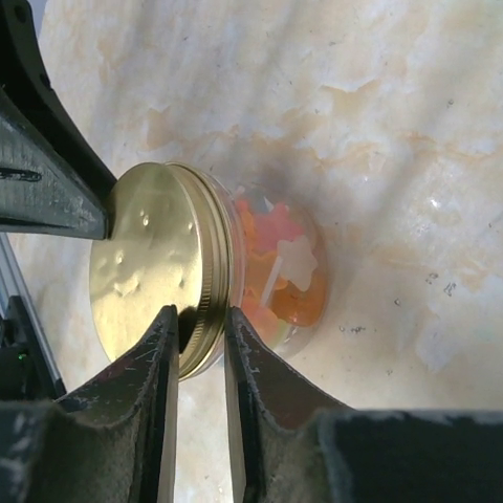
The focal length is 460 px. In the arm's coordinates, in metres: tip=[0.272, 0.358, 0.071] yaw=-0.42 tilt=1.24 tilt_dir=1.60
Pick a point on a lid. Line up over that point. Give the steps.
Lid: pixel (160, 262)
Where the gripper would land: (206, 317)
Gap right in the picture ≈ -0.015 m
Gap up in the picture ≈ 0.019 m
Picture right, in the arm's axes = (cos(yaw), sin(yaw)) = (cos(-0.42), sin(-0.42)) = (0.913, -0.408)
Picture up, in the arm's axes = (-sin(yaw), cos(yaw)) = (0.408, 0.913)
Move = gap right · picture right + gap up · picture up = -0.015 · (0.913, -0.408) + 0.019 · (0.408, 0.913) = (-0.006, 0.023) m
Target = tip + move = (0.272, 0.358) + (-0.006, 0.023) = (0.266, 0.381) m
Distance to move = √((-0.006)² + 0.023²) = 0.024 m
Already lined up (within 0.02 m)? 0.024 ≥ 0.02, so no
